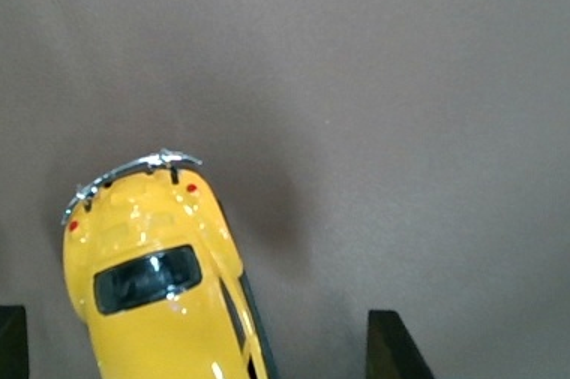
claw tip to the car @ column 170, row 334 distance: 23 millimetres
